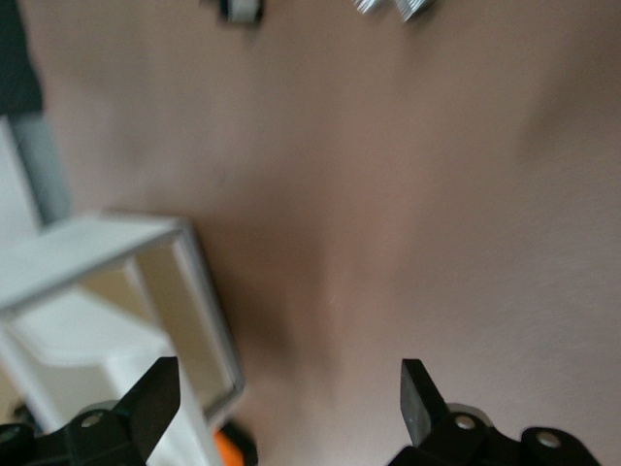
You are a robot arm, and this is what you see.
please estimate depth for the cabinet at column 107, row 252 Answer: Around 42.6 cm.
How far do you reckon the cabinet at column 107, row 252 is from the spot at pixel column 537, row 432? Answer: Around 44.1 cm.
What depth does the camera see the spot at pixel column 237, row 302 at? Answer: Around 49.2 cm.
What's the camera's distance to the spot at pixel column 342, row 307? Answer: Around 36.1 cm.
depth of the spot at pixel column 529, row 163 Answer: Around 21.1 cm.
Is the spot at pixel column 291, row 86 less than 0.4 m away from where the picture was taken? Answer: Yes.
